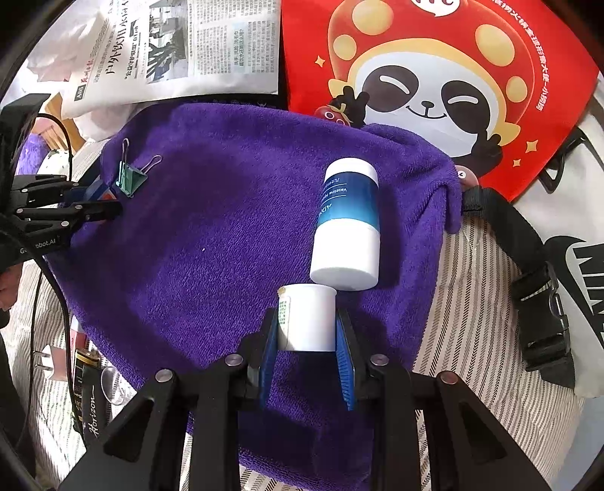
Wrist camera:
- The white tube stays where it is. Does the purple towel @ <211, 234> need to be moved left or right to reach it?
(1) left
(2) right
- 2
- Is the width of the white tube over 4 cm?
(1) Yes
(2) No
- 2
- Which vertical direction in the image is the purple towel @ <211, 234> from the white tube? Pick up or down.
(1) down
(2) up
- 2
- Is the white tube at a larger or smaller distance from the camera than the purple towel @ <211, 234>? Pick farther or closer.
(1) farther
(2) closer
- 2
